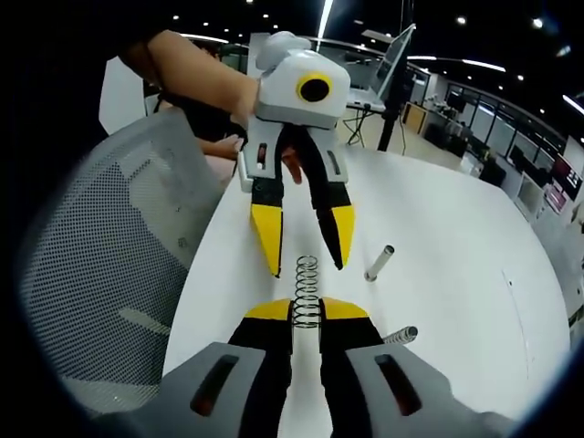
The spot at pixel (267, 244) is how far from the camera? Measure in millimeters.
About 125 mm from the camera.
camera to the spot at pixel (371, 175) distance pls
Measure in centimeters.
The depth is 42.1 cm.
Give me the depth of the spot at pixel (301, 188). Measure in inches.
It's 13.9 in away.
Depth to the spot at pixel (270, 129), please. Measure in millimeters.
Approximately 151 mm.
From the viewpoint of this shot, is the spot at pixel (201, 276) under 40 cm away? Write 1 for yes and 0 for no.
1
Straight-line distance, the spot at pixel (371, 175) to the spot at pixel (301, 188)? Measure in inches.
~7.2 in
